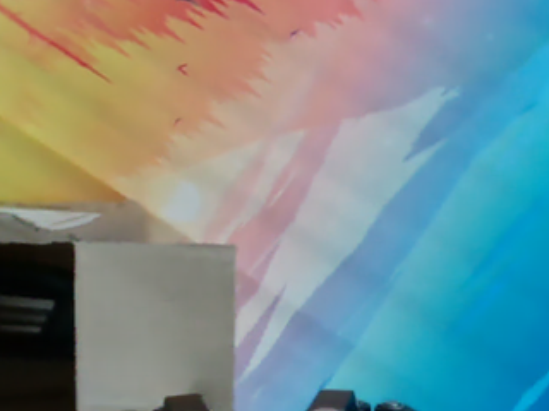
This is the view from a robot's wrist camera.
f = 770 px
What is the true 3D distance from the surface at 112,278 to the surface at 412,285? A rough figure will do.
approx. 192 millimeters
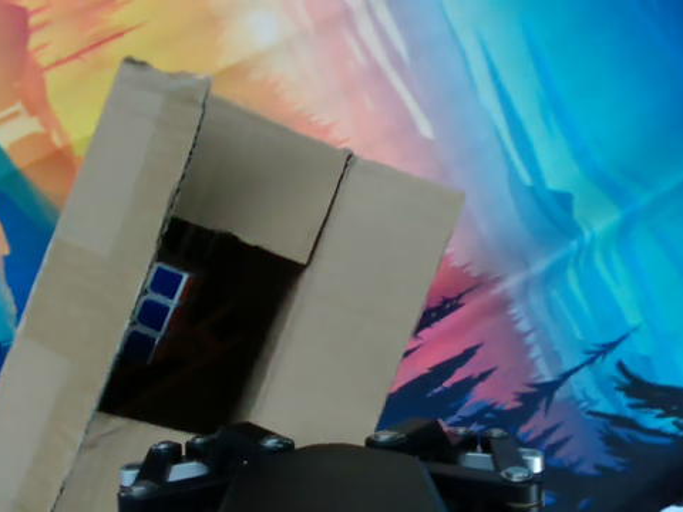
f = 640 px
What is the true 3D distance from the surface at 596,309 to the surface at 323,174? A rough figure will do.
approx. 282 millimeters
